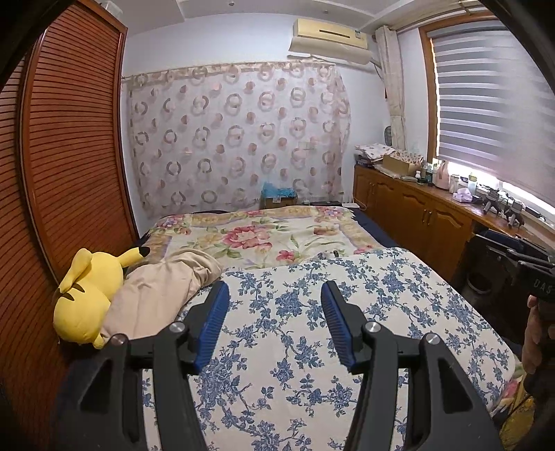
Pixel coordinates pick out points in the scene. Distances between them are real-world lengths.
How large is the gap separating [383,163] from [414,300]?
69.81 inches

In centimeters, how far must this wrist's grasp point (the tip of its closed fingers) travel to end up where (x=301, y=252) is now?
91.8

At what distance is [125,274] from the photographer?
2.327ft

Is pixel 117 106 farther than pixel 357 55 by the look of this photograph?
No

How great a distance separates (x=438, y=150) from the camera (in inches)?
57.70

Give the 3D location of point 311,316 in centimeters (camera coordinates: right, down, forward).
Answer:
(6.0, 14.5, 33.6)

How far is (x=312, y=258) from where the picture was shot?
0.876 meters

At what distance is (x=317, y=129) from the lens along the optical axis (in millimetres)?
1974

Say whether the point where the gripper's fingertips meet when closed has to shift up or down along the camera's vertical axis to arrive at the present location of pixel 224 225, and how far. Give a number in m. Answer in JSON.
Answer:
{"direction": "up", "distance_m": 0.065}

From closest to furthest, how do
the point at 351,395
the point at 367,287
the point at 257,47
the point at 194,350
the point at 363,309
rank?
the point at 194,350 → the point at 351,395 → the point at 363,309 → the point at 367,287 → the point at 257,47

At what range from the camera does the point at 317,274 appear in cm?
44.2

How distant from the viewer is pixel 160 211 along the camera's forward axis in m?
2.031

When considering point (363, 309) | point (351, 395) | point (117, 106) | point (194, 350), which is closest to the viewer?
point (194, 350)

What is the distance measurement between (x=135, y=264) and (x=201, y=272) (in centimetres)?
61.7

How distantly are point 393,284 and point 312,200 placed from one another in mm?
1909

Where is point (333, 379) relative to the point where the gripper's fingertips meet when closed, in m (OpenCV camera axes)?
(0.077, 0.164, 0.096)

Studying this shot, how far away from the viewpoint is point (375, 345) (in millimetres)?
62

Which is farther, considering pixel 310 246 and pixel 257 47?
pixel 257 47

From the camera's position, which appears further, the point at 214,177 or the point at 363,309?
the point at 214,177

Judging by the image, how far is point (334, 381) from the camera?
0.735 feet

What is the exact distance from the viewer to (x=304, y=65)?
5.467 ft

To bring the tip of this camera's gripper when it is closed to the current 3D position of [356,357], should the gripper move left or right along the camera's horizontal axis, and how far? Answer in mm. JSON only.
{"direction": "right", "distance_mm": 28}

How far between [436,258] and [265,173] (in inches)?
68.19

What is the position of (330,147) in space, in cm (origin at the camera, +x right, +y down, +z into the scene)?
(56.7, -86.5, 206.1)

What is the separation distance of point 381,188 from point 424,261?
0.803 meters

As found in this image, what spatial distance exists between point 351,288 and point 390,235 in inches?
64.10

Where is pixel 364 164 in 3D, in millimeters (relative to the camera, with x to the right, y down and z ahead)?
(950, -704, 2080)
